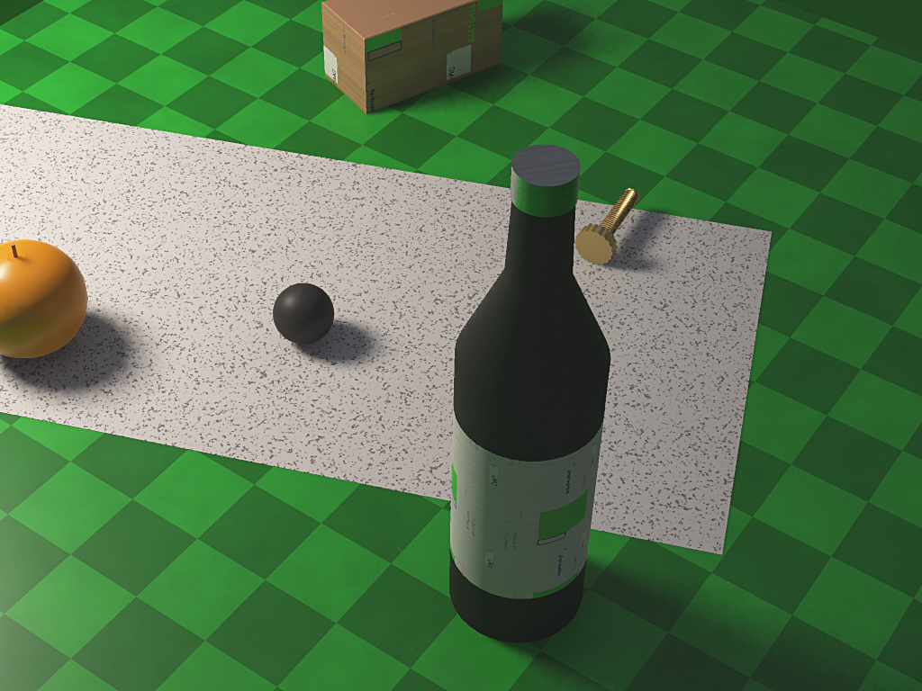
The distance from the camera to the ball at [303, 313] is 100 centimetres.
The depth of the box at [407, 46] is 120 centimetres.
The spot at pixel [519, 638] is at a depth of 86 centimetres.
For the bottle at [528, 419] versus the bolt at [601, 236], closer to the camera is the bottle.
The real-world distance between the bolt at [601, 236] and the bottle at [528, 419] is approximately 36 centimetres.
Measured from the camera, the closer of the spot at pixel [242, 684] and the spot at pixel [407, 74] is the spot at pixel [242, 684].
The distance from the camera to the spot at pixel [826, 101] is 124 centimetres.
